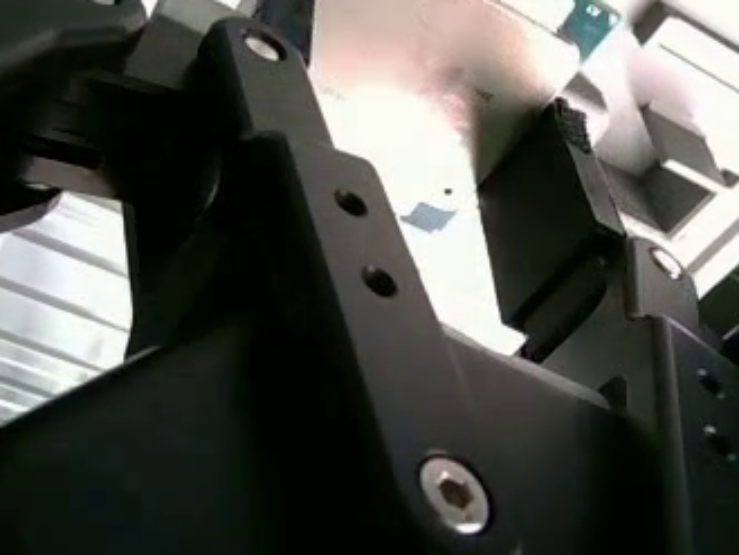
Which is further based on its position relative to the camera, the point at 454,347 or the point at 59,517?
the point at 454,347

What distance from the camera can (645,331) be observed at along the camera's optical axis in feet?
0.36

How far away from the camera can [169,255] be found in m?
0.11

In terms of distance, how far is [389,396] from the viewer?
72mm

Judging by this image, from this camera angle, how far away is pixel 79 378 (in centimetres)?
52.1

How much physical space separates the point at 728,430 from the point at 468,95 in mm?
73

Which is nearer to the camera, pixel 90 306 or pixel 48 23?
pixel 48 23

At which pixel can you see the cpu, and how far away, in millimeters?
[475,25], 140 millimeters

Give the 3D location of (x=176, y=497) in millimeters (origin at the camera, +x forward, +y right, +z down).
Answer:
(66, -14, 16)

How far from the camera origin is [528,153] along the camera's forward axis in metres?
0.15

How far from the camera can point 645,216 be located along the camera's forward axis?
39.1 centimetres

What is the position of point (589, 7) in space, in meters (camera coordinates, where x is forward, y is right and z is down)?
(0.143, 0.036, -0.044)

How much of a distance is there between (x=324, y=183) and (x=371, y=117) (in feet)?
0.21

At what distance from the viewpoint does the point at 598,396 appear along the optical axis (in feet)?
0.34

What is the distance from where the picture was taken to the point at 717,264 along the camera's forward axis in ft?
1.50

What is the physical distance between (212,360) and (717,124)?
36.4 centimetres

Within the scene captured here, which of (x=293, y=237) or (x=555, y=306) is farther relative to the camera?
(x=555, y=306)

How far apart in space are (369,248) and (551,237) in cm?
6.3
